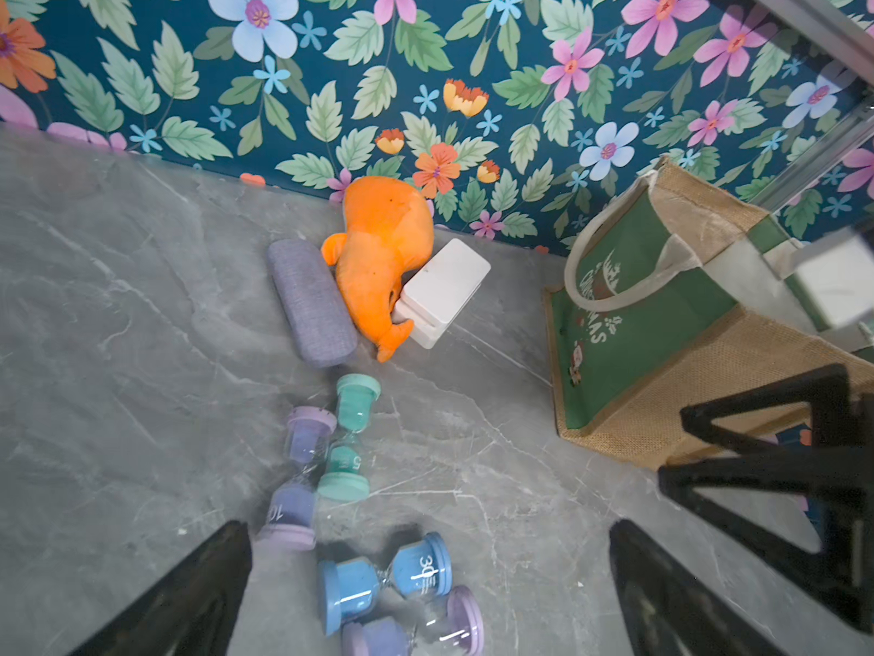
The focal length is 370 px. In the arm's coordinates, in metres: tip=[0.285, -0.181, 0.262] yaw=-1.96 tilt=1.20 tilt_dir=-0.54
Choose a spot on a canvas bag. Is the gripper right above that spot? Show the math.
Canvas bag: at (666, 352)
Spot straight below the gripper: (308, 619)
Offset right in the picture ~ 0.268 m
Offset up in the picture ~ 0.188 m
Picture right, in the arm's axes = (cos(yaw), sin(yaw)) = (cos(-1.96), sin(-1.96)) = (-0.379, -0.925)
Picture up, in the arm's axes = (-sin(yaw), cos(yaw)) = (0.925, -0.379)
Move = offset right * picture right + offset up * picture up = 0.268 * (-0.379, -0.925) + 0.188 * (0.925, -0.379) = (0.072, -0.319) m
Target = tip + move = (0.285, -0.181) + (0.072, -0.319) = (0.357, -0.500) m
Length of the move = sqrt(0.072**2 + (-0.319)**2) = 0.327 m
Lined up (within 0.02 m)? 0.327 >= 0.02, so no
